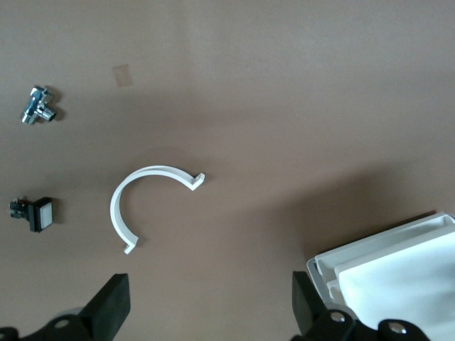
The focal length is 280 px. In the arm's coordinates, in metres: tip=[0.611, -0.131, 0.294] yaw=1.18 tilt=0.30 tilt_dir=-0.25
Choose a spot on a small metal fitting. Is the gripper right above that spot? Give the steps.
Small metal fitting: at (39, 106)
Spot straight below the gripper: (214, 143)
Offset right in the image ≈ -0.250 m
Offset up in the image ≈ 0.069 m
Image right, in the arm's axes = (cos(yaw), sin(yaw)) = (cos(1.18), sin(1.18)) = (0.381, 0.925)
Image up, in the arm's axes = (-sin(yaw), cos(yaw)) = (-0.925, 0.381)
Move = offset right × image right + offset up × image up = -0.250 × (0.381, 0.925) + 0.069 × (-0.925, 0.381) = (-0.159, -0.205) m
Goal = tip + move = (0.611, -0.131) + (-0.159, -0.205) = (0.452, -0.336) m
Distance to move = √((-0.159)² + (-0.205)²) = 0.259 m
Lined up (within 0.02 m)? 0.259 ≥ 0.02, so no
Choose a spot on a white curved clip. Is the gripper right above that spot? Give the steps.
White curved clip: at (116, 204)
Spot straight below the gripper: (214, 143)
Offset right in the image ≈ -0.169 m
Offset up in the image ≈ -0.098 m
Image right, in the arm's axes = (cos(yaw), sin(yaw)) = (cos(1.18), sin(1.18)) = (0.381, 0.925)
Image up, in the arm's axes = (-sin(yaw), cos(yaw)) = (-0.925, 0.381)
Move = offset right × image right + offset up × image up = -0.169 × (0.381, 0.925) + (-0.098) × (-0.925, 0.381) = (0.026, -0.194) m
Goal = tip + move = (0.611, -0.131) + (0.026, -0.194) = (0.637, -0.325) m
Distance to move = √(0.026² + (-0.194)²) = 0.196 m
Lined up (within 0.02 m)? 0.196 ≥ 0.02, so no
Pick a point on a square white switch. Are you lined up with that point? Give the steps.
Square white switch: at (35, 214)
Spot straight below the gripper: (214, 143)
Offset right in the image ≈ -0.290 m
Offset up in the image ≈ -0.097 m
Image right, in the arm's axes = (cos(yaw), sin(yaw)) = (cos(1.18), sin(1.18)) = (0.381, 0.925)
Image up, in the arm's axes = (-sin(yaw), cos(yaw)) = (-0.925, 0.381)
Move = offset right × image right + offset up × image up = -0.290 × (0.381, 0.925) + (-0.097) × (-0.925, 0.381) = (-0.021, -0.305) m
Goal = tip + move = (0.611, -0.131) + (-0.021, -0.305) = (0.590, -0.436) m
Distance to move = √((-0.021)² + (-0.305)²) = 0.306 m
Lined up (within 0.02 m)? 0.306 ≥ 0.02, so no
